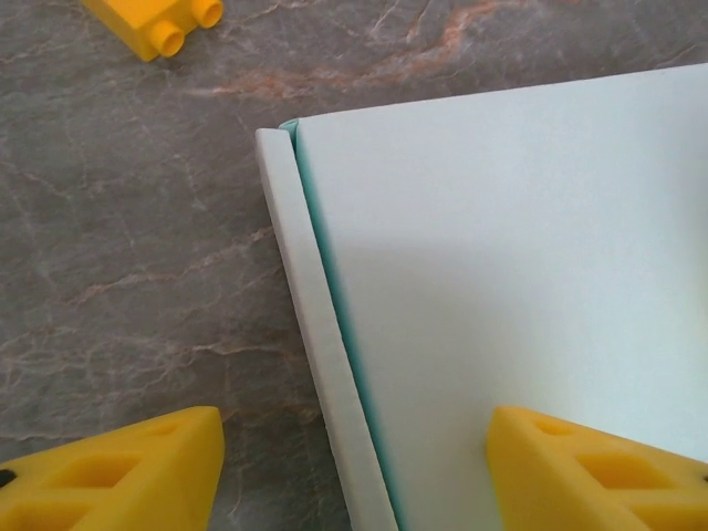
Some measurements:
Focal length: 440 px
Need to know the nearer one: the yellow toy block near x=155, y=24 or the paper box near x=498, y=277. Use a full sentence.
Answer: From the camera's viewpoint, the closer of the yellow toy block near x=155, y=24 and the paper box near x=498, y=277 is the paper box.
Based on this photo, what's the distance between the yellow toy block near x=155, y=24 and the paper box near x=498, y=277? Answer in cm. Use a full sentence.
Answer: As the crow flies, the yellow toy block near x=155, y=24 to the paper box near x=498, y=277 is 11.7 cm.
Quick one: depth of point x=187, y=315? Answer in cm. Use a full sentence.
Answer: From the viewpoint of this photo, point x=187, y=315 is 12.3 cm away.
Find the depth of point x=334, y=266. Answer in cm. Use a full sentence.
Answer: The distance from the camera to point x=334, y=266 is 9.6 cm.
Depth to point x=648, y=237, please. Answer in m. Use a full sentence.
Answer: Point x=648, y=237 sits 0.109 m from the camera.
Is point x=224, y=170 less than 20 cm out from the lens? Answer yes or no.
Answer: yes
